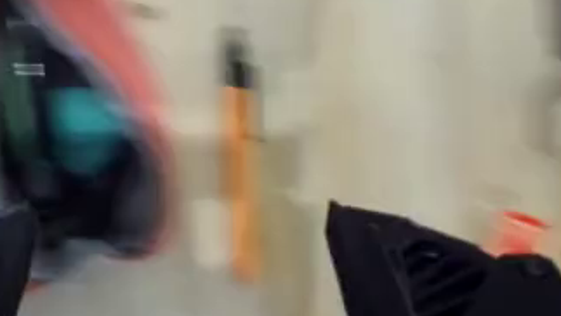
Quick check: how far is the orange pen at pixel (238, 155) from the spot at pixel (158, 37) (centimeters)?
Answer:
7.9cm
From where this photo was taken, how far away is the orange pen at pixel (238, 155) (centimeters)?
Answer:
35.7cm
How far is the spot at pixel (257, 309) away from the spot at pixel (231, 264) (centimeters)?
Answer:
3.2cm
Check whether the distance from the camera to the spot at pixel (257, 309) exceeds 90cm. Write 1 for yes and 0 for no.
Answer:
0
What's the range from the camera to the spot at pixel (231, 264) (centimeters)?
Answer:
36.8cm
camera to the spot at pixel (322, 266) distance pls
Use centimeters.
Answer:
38.6cm
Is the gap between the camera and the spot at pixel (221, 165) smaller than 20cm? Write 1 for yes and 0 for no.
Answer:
0
